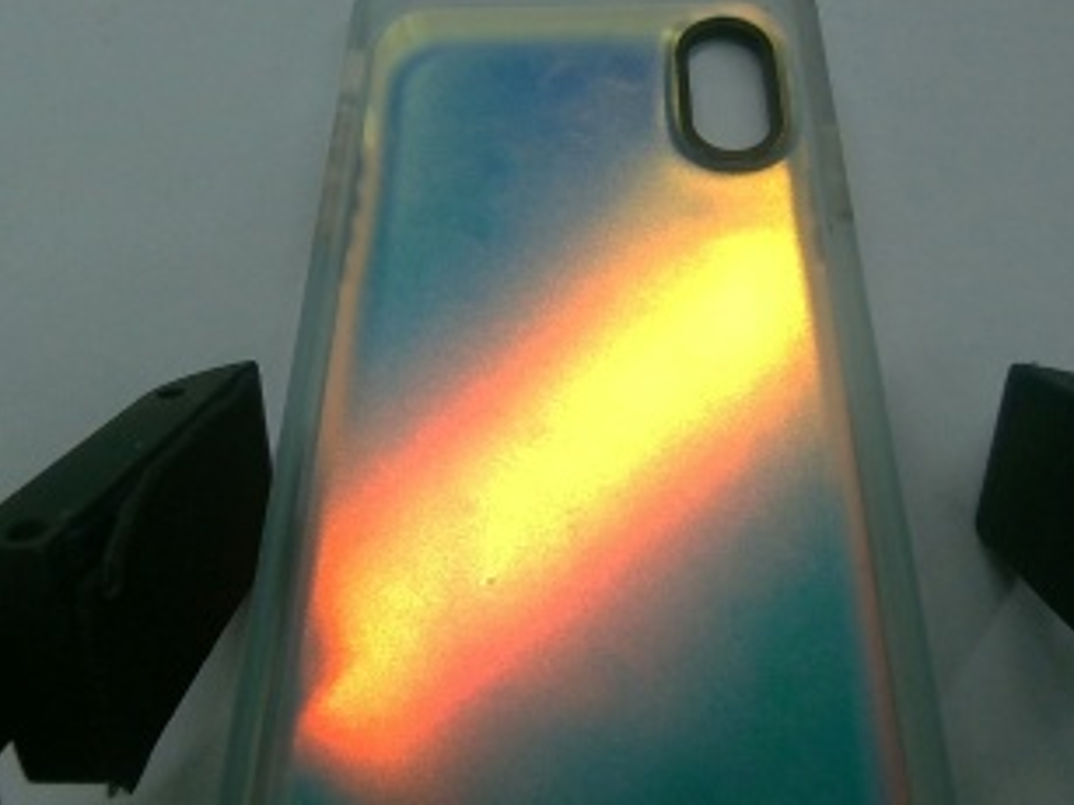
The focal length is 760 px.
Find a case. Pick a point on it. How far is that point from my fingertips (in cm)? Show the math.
Where the fingertips would meet: at (613, 398), depth ≈ 11.2 cm
Case: at (575, 400), depth ≈ 10.4 cm
Ahead = object depth - fingertip depth = 10.4 - 11.2 = -0.8 cm
Right of the fingertips ≈ -0.6 cm
Down from the fingertips ≈ 0.0 cm
Straight-line distance = √(ahead² + right² + down²) = √((-0.8)² + (-0.6)² + 0.0²) = 1.0 cm
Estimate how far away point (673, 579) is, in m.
0.094
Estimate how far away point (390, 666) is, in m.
0.090
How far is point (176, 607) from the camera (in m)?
0.070
